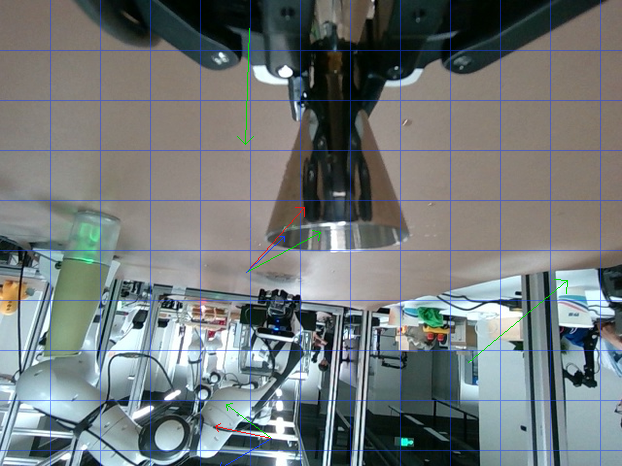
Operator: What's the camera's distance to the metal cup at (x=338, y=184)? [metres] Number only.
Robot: 0.107
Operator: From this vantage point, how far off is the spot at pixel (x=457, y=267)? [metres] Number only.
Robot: 0.745
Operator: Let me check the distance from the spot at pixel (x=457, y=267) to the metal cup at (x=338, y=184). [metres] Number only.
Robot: 0.705
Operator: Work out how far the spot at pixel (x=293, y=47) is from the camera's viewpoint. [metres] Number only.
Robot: 0.104
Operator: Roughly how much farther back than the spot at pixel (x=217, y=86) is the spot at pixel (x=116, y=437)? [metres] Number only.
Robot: 0.669
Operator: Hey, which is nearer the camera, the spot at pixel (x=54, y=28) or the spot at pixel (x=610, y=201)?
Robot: spot at pixel (x=54, y=28)
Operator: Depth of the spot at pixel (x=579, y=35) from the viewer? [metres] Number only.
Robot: 0.193
